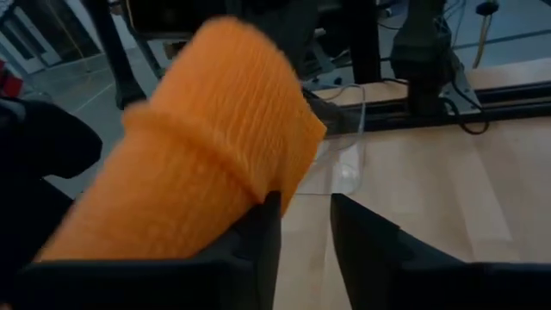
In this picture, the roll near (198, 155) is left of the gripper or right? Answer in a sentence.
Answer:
The lateral correction needed for the roll near (198, 155) is to the left.
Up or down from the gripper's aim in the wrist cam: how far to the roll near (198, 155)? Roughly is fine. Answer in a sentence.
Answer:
The end-effector-frame vertical offset from the gripper line to the roll near (198, 155) comes out to 30 millimeters up.
